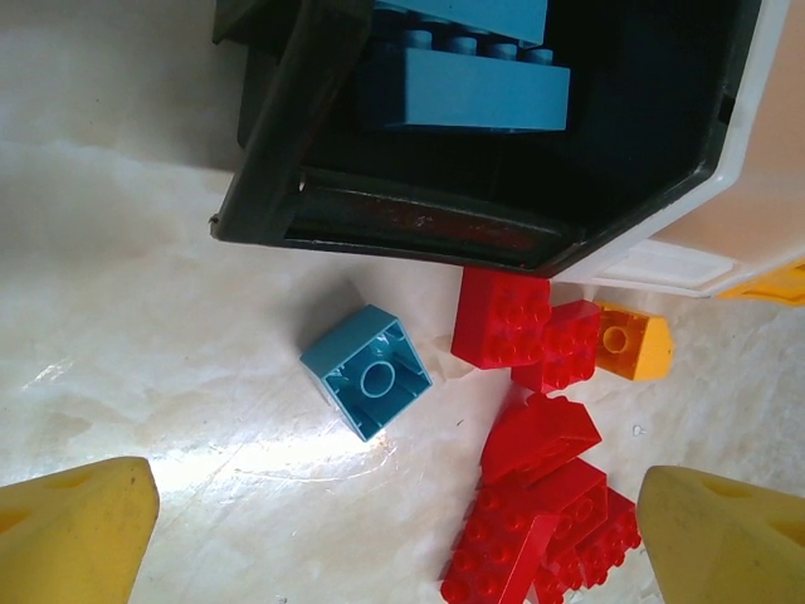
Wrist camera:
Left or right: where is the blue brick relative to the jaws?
left
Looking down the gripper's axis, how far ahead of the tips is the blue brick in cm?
roughly 7.3 cm
